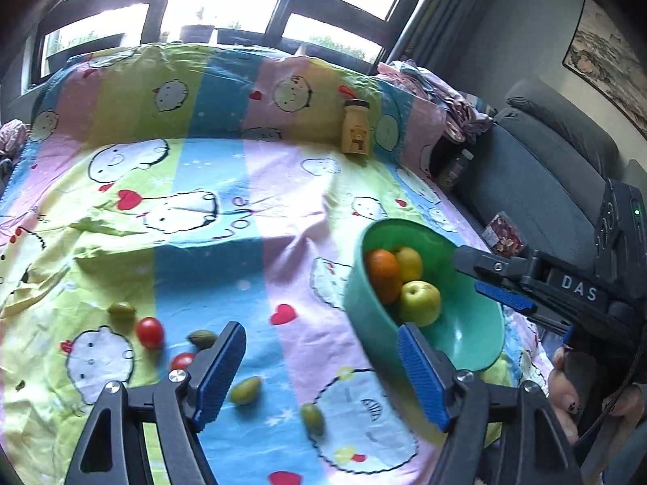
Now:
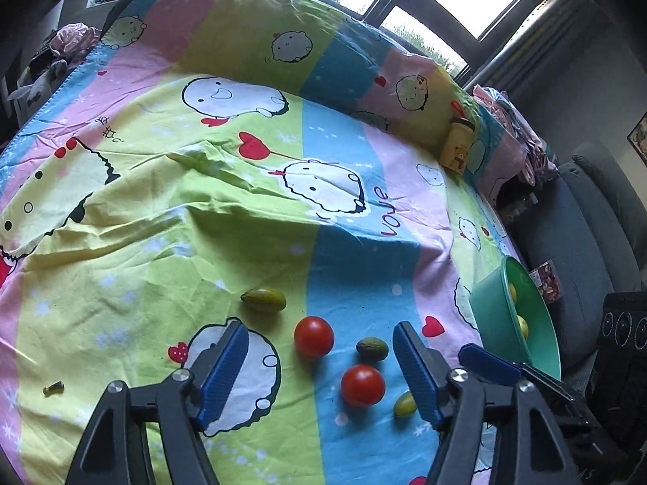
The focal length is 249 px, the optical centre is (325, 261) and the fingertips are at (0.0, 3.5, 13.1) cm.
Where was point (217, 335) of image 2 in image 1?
[93, 337]
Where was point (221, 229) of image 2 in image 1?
[94, 268]
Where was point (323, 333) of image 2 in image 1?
[153, 329]
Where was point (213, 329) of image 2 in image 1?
[90, 333]
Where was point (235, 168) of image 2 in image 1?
[111, 222]
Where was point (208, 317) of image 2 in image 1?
[86, 325]
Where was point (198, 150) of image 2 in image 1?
[86, 216]
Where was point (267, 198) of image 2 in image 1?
[128, 237]
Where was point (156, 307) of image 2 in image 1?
[56, 321]
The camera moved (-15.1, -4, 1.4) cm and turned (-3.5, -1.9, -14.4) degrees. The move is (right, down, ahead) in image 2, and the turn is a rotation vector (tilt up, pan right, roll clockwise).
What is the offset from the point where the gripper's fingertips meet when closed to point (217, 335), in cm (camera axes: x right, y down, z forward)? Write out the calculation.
Match in image 1: (93, 337)
Lens distortion: too large to triangulate
Depth by eye ≈ 14.1 cm
Right of the camera ≈ -6.7 cm
Down from the camera ≈ 4.6 cm
From the fingertips = (right, down, depth) - fingertips = (-6.7, 4.6, 14.1) - (0.0, 3.5, 13.1) = (-6.7, 1.1, 1.0) cm
Between the fingers? no
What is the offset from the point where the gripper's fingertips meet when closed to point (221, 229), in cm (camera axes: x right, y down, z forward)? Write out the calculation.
Match in image 1: (94, 268)
Lens distortion: too large to triangulate
Depth by eye ≈ 16.3 cm
Right of the camera ≈ -7.3 cm
Down from the camera ≈ -2.3 cm
From the fingertips = (right, down, depth) - fingertips = (-7.3, -2.3, 16.3) - (0.0, 3.5, 13.1) = (-7.3, -5.8, 3.2) cm
Between the fingers? no
